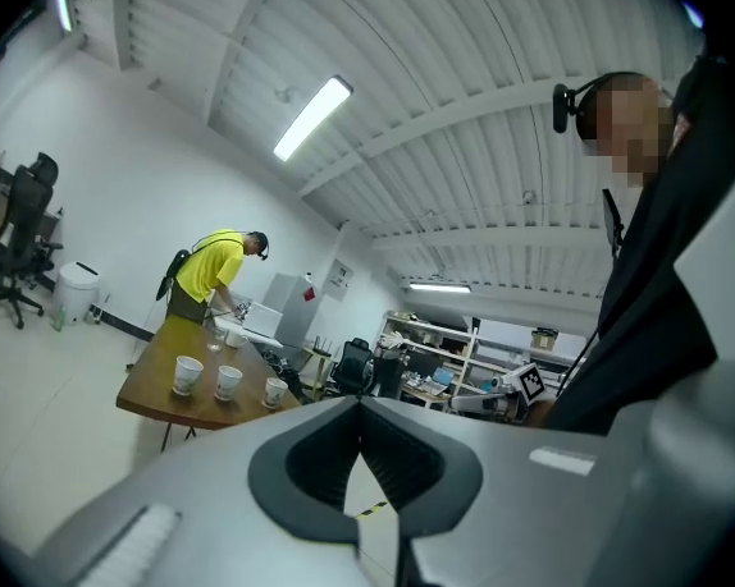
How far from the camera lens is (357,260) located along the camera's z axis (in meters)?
3.46

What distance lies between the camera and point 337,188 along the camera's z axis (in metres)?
2.62

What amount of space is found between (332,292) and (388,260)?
160.6cm

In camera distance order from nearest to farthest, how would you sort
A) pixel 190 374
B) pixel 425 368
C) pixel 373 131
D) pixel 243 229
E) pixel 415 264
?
pixel 190 374, pixel 373 131, pixel 243 229, pixel 425 368, pixel 415 264

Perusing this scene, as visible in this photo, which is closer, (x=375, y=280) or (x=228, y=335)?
(x=228, y=335)

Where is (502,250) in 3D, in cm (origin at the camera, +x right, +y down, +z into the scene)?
(195.7, -63.9, 247.3)

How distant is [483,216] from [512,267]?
1213 millimetres

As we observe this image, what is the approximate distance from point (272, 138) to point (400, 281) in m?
3.77

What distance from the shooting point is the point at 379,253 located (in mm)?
3915

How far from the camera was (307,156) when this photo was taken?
2.15 metres

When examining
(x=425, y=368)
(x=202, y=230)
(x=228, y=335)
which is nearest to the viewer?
(x=228, y=335)

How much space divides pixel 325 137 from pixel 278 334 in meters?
2.35

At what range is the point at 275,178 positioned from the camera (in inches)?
95.50

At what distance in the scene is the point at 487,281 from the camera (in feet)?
11.18

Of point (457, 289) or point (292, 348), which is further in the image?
point (457, 289)

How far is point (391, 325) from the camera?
4.34m

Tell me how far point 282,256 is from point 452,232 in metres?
2.45

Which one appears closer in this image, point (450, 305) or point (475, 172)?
point (475, 172)

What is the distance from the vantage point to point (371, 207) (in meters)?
2.80

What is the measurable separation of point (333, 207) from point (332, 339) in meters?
2.27

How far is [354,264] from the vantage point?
339.4 cm

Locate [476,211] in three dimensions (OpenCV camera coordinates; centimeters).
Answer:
(130.6, -97.9, 205.4)

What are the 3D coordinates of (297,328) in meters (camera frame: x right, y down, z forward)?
(-0.882, 0.438, 2.323)
